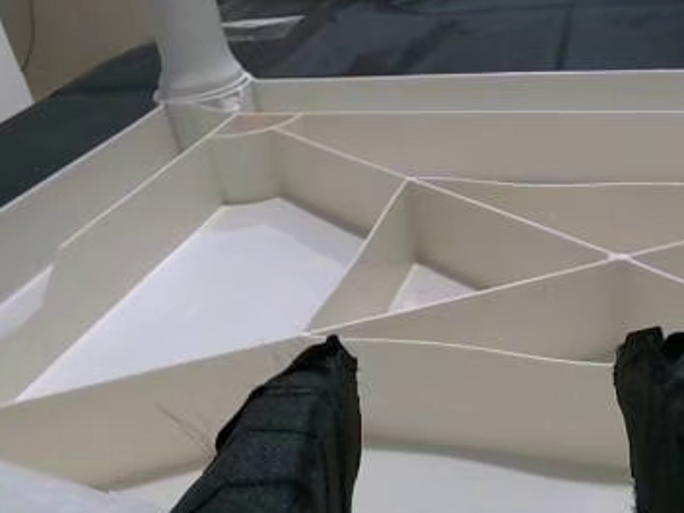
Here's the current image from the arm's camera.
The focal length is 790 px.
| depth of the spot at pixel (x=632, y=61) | 19.1 inches |
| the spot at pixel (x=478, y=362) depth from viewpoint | 7.1 inches |
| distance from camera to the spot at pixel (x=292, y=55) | 23.9 inches |
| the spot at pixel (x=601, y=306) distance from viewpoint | 7.9 inches |
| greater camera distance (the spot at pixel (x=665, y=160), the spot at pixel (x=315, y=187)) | The spot at pixel (x=315, y=187) |
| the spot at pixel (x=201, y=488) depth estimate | 2.9 inches |
